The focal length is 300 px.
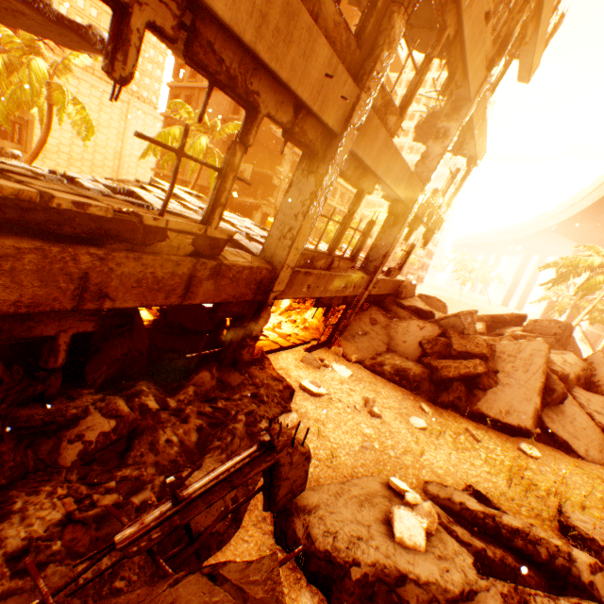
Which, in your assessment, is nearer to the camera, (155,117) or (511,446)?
(511,446)

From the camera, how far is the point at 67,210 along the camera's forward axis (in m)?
2.64

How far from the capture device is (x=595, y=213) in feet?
112

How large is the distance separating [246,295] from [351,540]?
3.58m

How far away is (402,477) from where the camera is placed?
5391 mm

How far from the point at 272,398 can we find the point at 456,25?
796 centimetres

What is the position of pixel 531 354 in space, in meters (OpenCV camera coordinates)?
(7.28, 1.66, 9.57)

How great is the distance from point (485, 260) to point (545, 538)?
2826 inches

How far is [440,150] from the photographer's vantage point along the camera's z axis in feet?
27.8

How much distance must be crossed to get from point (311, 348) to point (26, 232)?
7.59 m

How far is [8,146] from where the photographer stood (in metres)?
21.5

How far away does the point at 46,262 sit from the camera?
8.70 feet

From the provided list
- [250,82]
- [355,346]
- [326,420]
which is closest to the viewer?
[250,82]

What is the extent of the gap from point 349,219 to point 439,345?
5810mm

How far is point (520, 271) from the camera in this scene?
215 ft

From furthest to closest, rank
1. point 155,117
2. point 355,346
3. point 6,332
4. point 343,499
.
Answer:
point 155,117 → point 355,346 → point 343,499 → point 6,332

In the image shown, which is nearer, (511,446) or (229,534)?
(229,534)

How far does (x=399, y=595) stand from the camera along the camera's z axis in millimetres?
3018

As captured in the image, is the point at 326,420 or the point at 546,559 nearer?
the point at 546,559

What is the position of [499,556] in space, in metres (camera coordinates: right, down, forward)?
(2.53, 3.25, 3.86)

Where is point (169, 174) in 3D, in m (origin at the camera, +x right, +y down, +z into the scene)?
(-15.05, -14.52, 34.28)

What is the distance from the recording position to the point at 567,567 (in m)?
3.67

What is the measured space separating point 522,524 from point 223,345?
555cm
